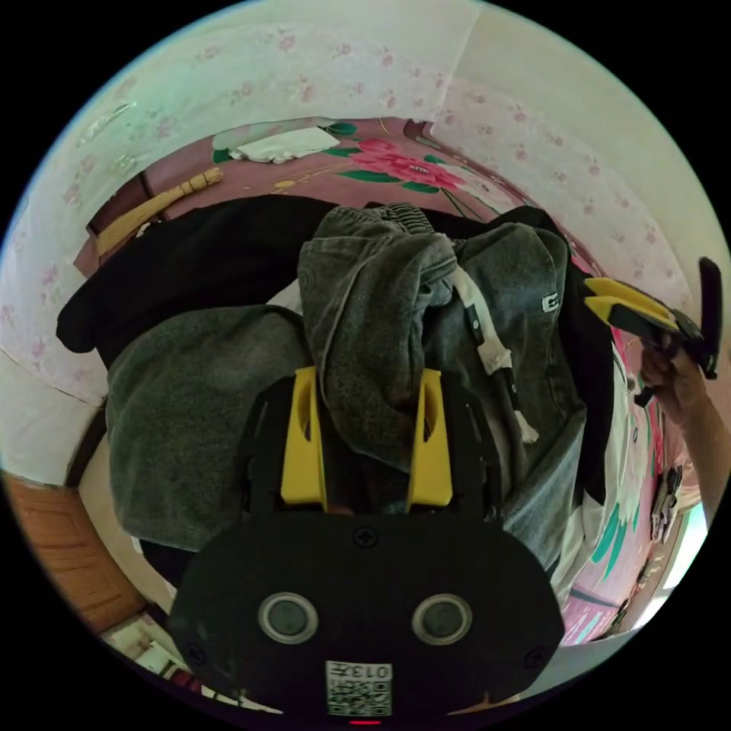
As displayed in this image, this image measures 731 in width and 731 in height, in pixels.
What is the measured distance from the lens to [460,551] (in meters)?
0.041

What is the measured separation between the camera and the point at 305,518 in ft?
0.162

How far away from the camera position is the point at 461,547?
42mm

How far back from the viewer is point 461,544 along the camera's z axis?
0.139ft
